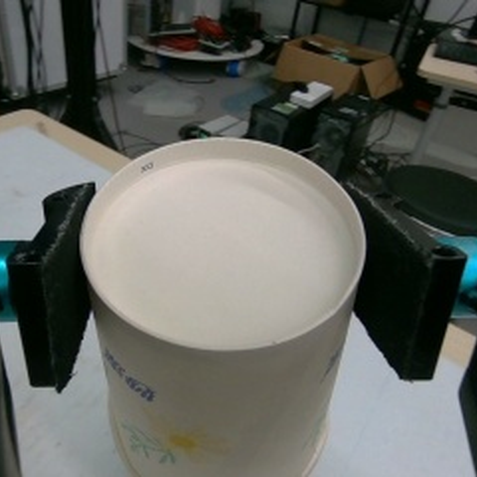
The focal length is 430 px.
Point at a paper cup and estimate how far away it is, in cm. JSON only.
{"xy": [213, 299], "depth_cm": 8.1}
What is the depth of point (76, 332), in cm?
9.1
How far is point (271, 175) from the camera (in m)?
0.10
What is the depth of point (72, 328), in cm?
8.8
